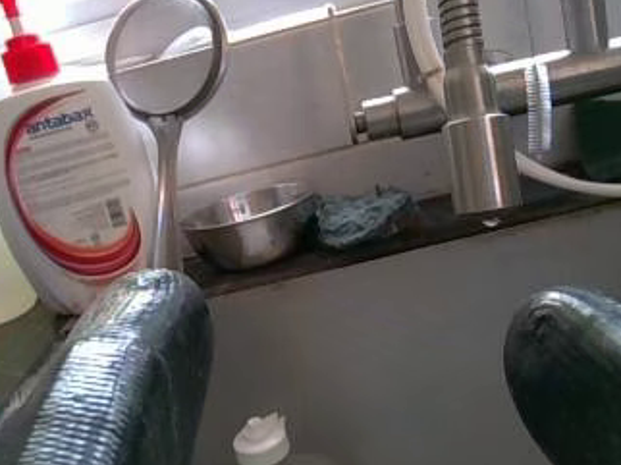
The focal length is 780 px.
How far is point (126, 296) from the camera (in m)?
0.09
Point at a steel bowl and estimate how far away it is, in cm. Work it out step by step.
Pixel: (245, 230)
Edges: (192, 244), (314, 213)
Size in the image = √((314 - 192)² + (244 - 213)²) = 126 px
Physical size ≈ 7.5 cm
Depth = focal length · physical size / size in the image = 780 · 7.5 / 126 = 46.4 cm
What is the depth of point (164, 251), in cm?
46.3
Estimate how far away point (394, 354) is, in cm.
47.2
